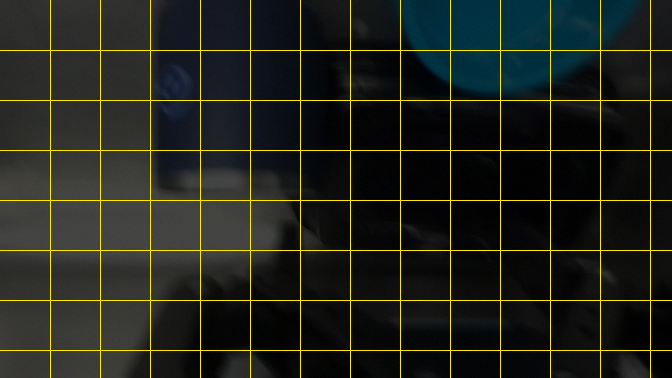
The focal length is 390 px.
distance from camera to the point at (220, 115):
16.7 centimeters
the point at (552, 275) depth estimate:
13.0 centimeters
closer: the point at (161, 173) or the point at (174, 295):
The point at (174, 295)
